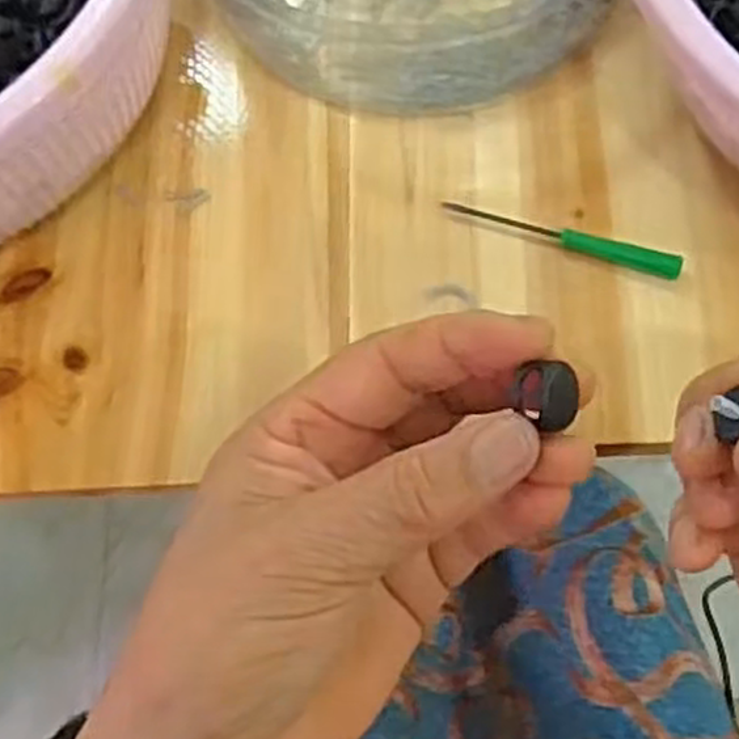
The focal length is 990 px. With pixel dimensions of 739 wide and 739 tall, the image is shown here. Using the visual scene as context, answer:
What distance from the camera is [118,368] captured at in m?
0.408

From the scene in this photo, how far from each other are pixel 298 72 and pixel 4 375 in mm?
173

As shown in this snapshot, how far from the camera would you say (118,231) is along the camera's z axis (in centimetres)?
43.0

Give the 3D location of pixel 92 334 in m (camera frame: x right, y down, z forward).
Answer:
(-0.106, -0.013, 0.414)

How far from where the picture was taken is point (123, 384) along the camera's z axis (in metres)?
0.405

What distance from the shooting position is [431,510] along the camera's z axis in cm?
22.7

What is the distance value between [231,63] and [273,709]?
30.5 centimetres

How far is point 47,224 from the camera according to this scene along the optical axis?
435 millimetres

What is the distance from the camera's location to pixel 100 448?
1.305 ft

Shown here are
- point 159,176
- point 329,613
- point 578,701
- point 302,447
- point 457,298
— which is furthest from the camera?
point 578,701

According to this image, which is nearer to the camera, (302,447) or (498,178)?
(302,447)

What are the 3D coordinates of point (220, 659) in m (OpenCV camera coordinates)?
(-0.032, 0.065, 0.228)

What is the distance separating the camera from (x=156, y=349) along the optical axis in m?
0.408

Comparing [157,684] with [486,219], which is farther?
[486,219]

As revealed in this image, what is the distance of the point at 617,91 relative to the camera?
16.34 inches

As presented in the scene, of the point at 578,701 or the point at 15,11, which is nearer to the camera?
the point at 15,11

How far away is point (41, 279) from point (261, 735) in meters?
0.249

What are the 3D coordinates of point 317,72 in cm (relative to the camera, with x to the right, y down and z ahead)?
(-2.0, -12.8, 44.0)

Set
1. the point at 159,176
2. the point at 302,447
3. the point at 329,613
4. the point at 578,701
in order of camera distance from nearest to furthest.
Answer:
1. the point at 329,613
2. the point at 302,447
3. the point at 159,176
4. the point at 578,701

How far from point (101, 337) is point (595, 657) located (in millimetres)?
337

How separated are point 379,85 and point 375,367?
0.715 feet

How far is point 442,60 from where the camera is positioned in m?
0.427

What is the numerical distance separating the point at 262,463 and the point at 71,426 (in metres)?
0.175
